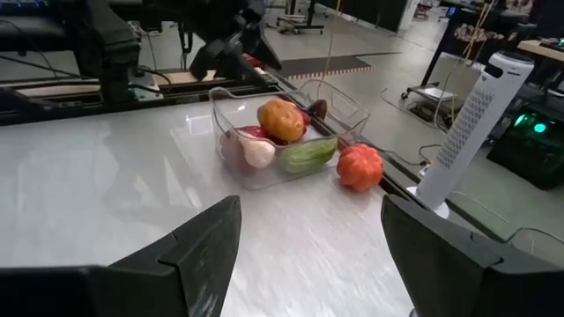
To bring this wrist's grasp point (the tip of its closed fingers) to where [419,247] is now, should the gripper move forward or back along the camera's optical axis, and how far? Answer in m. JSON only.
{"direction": "back", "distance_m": 0.028}

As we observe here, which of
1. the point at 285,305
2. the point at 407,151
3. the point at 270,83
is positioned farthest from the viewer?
the point at 407,151

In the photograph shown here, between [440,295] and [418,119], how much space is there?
329.7 centimetres

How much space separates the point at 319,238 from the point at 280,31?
531.4cm

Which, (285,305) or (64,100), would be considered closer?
(285,305)

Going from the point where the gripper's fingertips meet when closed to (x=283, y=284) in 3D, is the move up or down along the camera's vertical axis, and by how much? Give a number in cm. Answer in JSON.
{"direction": "down", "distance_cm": 13.2}

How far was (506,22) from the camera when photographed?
256.1 centimetres

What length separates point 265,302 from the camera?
1.068 feet

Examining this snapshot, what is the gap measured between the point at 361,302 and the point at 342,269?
4.6 cm

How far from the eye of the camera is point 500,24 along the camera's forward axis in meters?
2.586

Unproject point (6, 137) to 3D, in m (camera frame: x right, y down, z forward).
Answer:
(-0.481, -0.039, 0.490)

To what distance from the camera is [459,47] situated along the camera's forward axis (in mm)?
3176

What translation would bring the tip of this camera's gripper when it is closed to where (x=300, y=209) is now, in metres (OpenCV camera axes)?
(0.015, 0.058, 0.343)

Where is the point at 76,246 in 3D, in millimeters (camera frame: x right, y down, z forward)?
(-256, 106, 347)

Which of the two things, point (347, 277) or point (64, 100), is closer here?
point (347, 277)

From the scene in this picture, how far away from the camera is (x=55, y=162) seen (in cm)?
45.9

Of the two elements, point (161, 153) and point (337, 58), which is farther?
point (337, 58)

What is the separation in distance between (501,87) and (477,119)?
0.184m

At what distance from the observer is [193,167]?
19.50 inches

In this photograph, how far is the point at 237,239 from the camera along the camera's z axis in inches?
3.94

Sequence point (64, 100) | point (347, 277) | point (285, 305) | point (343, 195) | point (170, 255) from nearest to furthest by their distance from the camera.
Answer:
1. point (170, 255)
2. point (285, 305)
3. point (347, 277)
4. point (343, 195)
5. point (64, 100)

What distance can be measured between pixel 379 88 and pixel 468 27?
1084 mm

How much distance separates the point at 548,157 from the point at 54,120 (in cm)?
299.9

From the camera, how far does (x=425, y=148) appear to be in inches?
101.00

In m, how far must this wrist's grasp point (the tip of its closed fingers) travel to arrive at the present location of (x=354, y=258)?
0.317

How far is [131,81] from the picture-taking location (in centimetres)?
64.3

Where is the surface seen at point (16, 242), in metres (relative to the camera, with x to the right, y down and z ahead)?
(-0.322, 0.098, 0.340)
